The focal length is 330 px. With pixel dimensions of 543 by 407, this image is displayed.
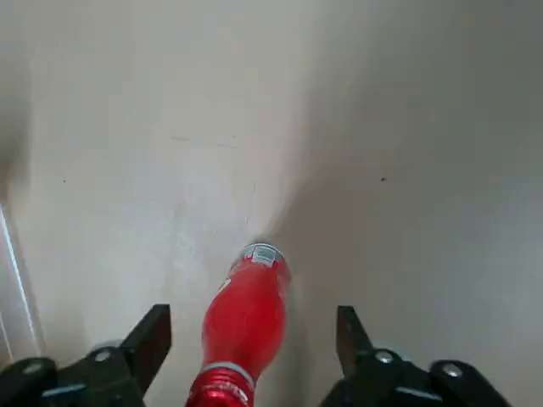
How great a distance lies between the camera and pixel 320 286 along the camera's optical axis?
0.312 m

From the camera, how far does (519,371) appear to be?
30.9 centimetres

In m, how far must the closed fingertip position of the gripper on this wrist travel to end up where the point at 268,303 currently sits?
0.045

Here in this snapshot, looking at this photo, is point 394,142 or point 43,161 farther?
point 43,161

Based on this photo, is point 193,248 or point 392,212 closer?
point 392,212

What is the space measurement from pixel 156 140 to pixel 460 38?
0.904ft

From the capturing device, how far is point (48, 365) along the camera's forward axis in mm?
97

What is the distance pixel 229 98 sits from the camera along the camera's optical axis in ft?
0.958

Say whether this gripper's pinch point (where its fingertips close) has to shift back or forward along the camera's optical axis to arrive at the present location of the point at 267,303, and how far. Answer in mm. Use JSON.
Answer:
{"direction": "forward", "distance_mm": 43}

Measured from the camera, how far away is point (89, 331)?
0.340 m

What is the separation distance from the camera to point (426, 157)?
0.939 feet

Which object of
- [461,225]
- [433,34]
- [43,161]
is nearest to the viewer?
[433,34]

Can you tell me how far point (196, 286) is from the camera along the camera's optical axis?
323mm

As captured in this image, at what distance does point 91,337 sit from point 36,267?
91mm

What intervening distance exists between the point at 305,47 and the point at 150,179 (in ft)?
0.600

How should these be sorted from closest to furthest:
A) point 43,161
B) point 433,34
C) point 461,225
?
point 433,34, point 461,225, point 43,161

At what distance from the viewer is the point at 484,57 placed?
27.0cm

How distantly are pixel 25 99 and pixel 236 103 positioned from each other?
0.201m

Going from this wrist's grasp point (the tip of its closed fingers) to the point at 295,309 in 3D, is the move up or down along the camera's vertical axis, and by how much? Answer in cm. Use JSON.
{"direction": "down", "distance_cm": 4.8}

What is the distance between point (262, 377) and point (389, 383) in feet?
0.913

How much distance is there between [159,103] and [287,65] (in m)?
0.120

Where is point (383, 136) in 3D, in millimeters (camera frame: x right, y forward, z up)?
(97, 286, 62)

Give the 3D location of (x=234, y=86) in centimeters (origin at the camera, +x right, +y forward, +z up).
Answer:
(-3.4, 29.0, 10.8)

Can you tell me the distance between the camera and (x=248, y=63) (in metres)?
0.286

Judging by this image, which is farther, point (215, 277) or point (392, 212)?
point (215, 277)

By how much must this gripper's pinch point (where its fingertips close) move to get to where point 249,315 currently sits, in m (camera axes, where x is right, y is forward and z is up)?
(-0.005, 0.029, -0.009)

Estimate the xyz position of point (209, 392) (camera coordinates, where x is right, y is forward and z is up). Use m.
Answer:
(-0.026, 0.134, -0.076)
